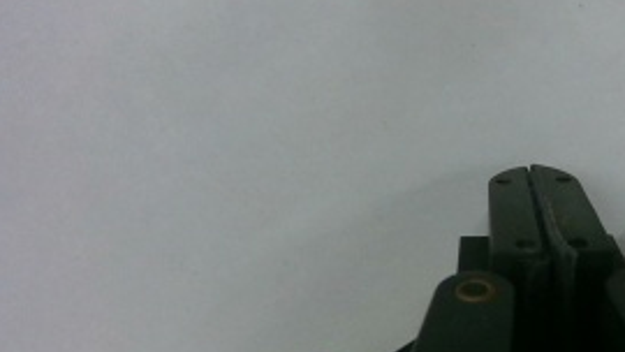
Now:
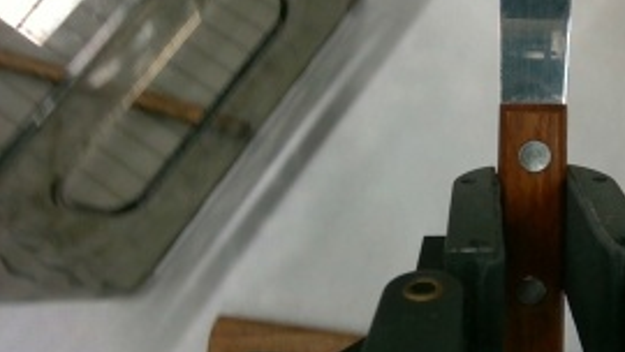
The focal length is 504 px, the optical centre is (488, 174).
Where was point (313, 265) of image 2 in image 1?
out of view
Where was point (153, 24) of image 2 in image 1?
out of view
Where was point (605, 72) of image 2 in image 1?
out of view
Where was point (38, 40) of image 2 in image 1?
out of view
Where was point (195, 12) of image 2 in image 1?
out of view
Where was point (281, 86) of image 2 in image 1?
out of view
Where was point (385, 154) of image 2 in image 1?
out of view
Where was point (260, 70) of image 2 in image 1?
out of view
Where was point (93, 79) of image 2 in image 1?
out of view
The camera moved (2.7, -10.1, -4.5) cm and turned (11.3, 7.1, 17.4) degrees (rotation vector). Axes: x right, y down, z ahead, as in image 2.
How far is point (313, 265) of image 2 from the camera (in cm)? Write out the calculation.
In image 1: out of view, so can't triangulate
Depth by eye ≈ 17.9 cm
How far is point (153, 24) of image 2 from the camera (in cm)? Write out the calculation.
In image 1: out of view, so can't triangulate
Depth by eye ≈ 12.4 cm
